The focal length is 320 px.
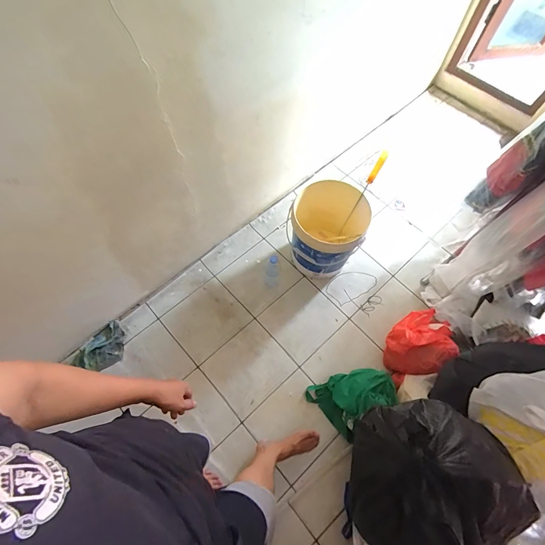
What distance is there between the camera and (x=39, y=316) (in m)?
1.356

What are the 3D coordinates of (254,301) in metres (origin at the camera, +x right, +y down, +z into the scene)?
(-0.085, 0.137, 1.513)

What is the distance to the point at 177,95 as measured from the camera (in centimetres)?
91.0

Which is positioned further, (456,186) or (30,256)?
(456,186)

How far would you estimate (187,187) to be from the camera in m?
1.164

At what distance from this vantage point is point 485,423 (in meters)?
0.968

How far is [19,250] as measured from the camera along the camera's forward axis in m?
1.172

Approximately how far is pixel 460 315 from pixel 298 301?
0.692 m

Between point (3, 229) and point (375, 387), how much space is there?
1457mm

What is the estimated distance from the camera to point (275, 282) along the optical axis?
154.5cm

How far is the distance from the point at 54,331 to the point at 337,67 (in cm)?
168.9

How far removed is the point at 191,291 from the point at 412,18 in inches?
66.59

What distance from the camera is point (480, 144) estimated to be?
2.040 metres

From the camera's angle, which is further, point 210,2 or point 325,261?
point 325,261

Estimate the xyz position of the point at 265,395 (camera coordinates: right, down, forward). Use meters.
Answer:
(-0.028, 0.513, 1.326)

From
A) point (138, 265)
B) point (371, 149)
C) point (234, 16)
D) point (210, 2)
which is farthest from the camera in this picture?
point (371, 149)

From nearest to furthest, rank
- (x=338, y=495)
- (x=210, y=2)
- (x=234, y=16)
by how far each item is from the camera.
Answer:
(x=210, y=2) → (x=234, y=16) → (x=338, y=495)

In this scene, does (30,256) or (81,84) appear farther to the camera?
(30,256)

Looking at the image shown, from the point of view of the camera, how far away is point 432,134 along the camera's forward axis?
2.081 m

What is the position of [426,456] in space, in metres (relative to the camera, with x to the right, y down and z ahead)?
(0.408, 0.487, 0.839)

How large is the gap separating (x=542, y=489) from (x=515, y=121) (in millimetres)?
1995

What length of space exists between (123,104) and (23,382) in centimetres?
74.6

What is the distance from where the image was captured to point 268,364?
1.381 meters
